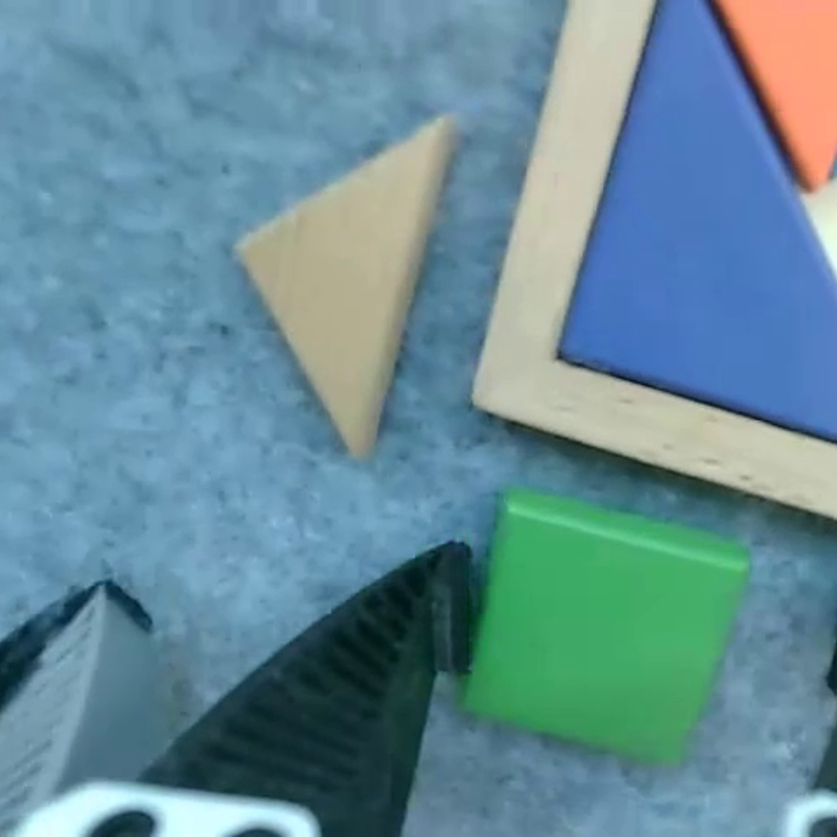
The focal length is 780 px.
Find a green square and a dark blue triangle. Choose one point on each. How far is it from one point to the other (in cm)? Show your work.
Green square: pixel (609, 605), depth ≈ 11.0 cm
Dark blue triangle: pixel (710, 300), depth ≈ 9.8 cm
Offset in the image plane ≈ 4.2 cm
Depth offset = 11.0 - 9.8 = 1.2 cm
Distance = √(offset in the image plane² + depth offset²) = √(4.2² + 1.2²) = 4.4 cm
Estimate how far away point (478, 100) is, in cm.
10.5
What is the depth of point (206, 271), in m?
0.118
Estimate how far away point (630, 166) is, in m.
0.096
